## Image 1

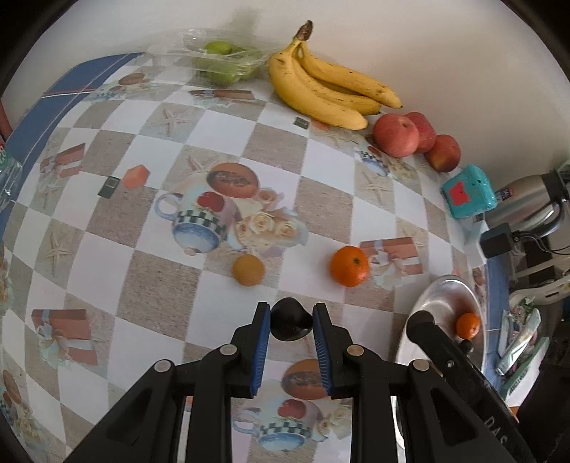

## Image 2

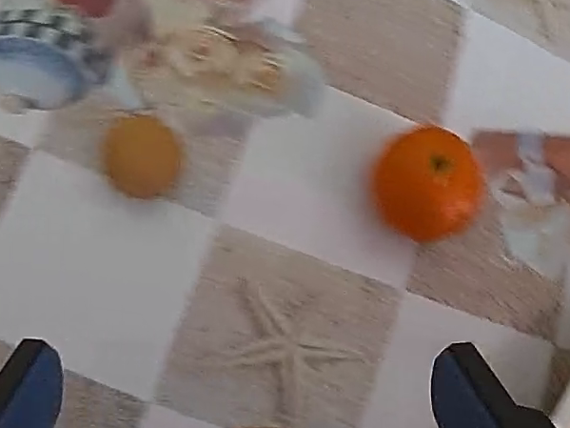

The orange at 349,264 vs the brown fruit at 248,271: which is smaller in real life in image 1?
the brown fruit
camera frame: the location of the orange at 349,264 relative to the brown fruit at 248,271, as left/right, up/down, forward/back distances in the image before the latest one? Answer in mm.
83 mm right, 4 mm up, 18 mm forward
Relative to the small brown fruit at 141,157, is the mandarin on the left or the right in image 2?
right
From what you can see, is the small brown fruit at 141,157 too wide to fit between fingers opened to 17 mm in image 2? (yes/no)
yes
